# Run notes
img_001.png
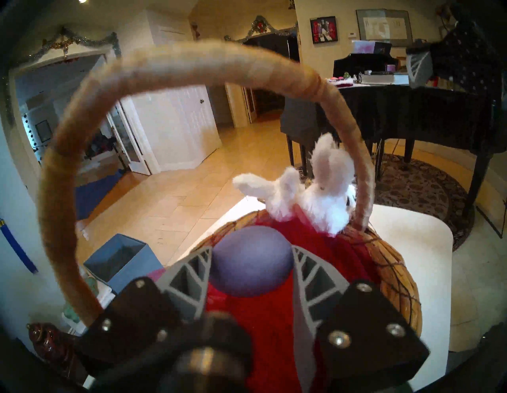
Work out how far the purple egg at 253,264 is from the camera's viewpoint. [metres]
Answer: 0.100
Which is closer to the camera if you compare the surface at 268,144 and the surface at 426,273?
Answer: surface at 426,273
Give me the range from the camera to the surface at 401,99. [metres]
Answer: 0.776
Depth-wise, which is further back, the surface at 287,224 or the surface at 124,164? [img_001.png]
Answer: surface at 124,164
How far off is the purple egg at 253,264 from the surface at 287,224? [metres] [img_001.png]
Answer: 0.120
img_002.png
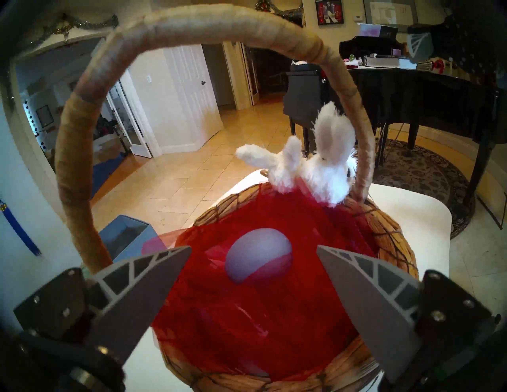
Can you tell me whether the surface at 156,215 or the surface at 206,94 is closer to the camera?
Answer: surface at 156,215
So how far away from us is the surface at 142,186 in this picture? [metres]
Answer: 2.387
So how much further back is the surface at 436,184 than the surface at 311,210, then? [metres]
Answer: 1.222
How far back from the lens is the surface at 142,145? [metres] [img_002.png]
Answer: 3.121
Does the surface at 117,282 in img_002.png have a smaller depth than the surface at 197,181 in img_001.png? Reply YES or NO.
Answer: YES.
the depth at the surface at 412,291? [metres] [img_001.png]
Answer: 0.126
